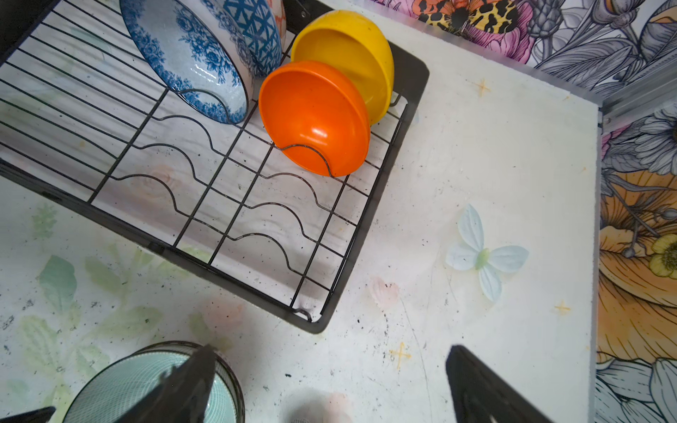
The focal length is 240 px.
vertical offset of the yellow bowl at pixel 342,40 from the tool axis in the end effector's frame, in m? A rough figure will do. up by 0.13 m
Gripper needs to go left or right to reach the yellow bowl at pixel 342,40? right
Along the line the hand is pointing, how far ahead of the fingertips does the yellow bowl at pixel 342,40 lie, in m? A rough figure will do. around 0.20 m
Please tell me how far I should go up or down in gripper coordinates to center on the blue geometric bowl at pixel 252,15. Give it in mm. up by 147 mm
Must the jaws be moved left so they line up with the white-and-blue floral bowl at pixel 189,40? yes
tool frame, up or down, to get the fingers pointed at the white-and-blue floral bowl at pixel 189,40 up
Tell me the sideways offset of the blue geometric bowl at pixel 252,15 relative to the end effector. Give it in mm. left by 65 mm
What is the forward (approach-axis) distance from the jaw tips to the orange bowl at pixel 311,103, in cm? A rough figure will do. around 20 cm
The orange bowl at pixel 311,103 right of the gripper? no
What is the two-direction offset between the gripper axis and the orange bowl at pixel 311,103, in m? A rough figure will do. left by 0.02 m and up by 0.08 m
